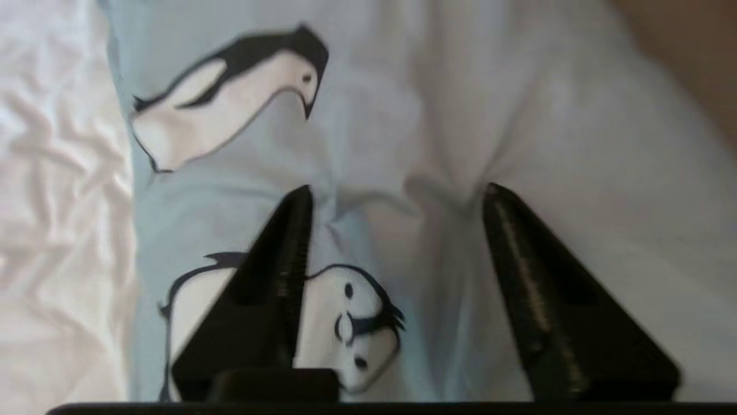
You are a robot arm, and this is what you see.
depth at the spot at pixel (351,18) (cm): 16.0
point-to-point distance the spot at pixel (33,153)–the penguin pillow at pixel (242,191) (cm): 30.8
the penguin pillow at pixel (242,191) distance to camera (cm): 15.6
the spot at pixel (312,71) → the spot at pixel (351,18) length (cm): 2.9
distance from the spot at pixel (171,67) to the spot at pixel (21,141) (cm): 25.2
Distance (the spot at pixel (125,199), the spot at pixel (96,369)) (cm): 13.2
